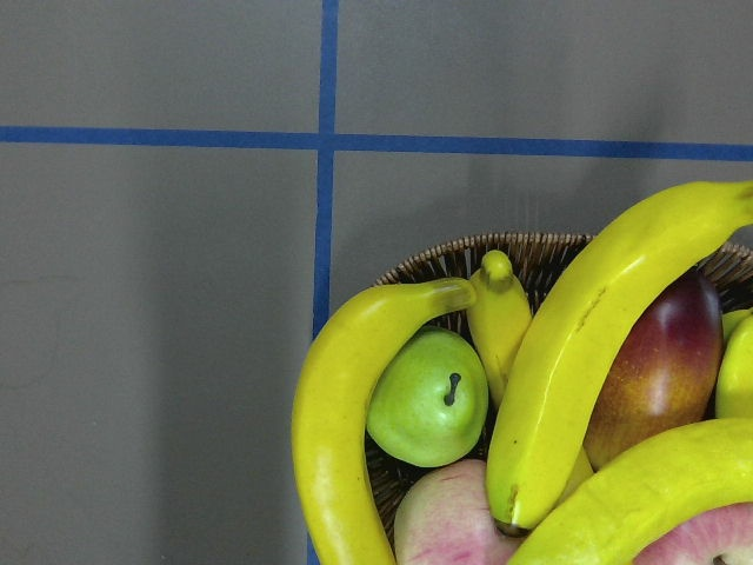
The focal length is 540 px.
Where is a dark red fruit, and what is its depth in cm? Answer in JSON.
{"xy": [659, 365], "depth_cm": 27.6}
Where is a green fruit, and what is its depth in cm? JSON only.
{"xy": [425, 394], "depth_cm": 27.0}
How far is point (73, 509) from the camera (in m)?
0.357
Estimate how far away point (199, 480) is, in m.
0.354
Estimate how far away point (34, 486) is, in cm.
35.7
